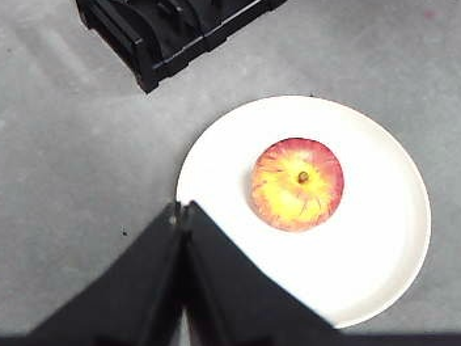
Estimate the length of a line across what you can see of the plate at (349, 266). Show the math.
Actual size ≈ 20.3 cm
Opposite edges: (224, 116), (414, 277)
Size in pixels = √((414 - 224)² + (277 - 116)²) = 249 px
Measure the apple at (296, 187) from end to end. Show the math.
Actual size ≈ 7.5 cm
Opposite edges: (294, 231), (300, 138)
Size in pixels = √((300 - 294)² + (231 - 138)²) = 93 px
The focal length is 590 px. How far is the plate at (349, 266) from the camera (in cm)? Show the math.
Depth = focal length × actual size / size in pixels = 590 × 20.3 / 249 = 48.1 cm
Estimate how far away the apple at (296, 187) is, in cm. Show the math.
Depth = focal length × actual size / size in pixels = 590 × 7.5 / 93 = 47.6 cm
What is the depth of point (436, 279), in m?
0.467
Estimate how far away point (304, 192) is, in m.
0.467
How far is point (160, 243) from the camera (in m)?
0.107
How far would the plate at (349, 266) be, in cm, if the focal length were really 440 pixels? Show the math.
Depth = focal length × actual size / size in pixels = 440 × 20.3 / 249 = 35.9 cm
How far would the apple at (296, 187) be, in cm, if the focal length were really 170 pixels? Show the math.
Depth = focal length × actual size / size in pixels = 170 × 7.5 / 93 = 13.7 cm
